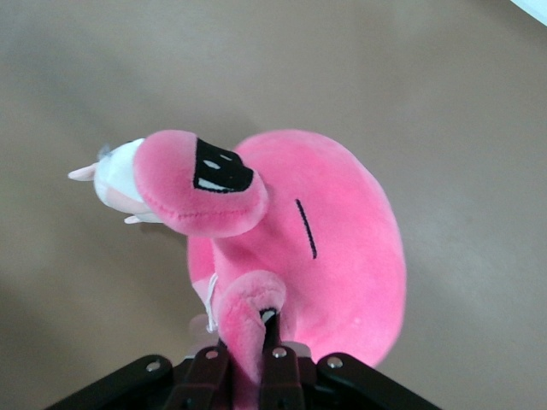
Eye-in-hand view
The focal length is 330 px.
<question>From where this photo was taken, how far away is the point at (264, 186) (centimetres)? A rough figure will do. Format: JSON</question>
<answer>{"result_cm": 18}</answer>
<question>What's the distance to the point at (42, 190) from the camera position (centimetres)? A rough figure will do. Format: JSON</question>
<answer>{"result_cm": 65}</answer>
<question>Work out how far the point at (43, 126) is from the camera's viewpoint. I need it in centimetres. A rough figure will do. Format: JSON</question>
<answer>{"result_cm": 65}</answer>
<question>If I drew a straight line from the point at (308, 330) to the point at (370, 348), how long would it be (centimetres)? A rough figure will do. Format: JSON</question>
<answer>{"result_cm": 10}</answer>
<question>Depth reading at the point at (450, 86) (centimetres)? A rough figure will do. Format: JSON</question>
<answer>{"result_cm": 51}</answer>
<question>distance camera the point at (370, 348)
I need it in centimetres. A rough figure will do. Format: JSON</question>
<answer>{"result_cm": 24}</answer>
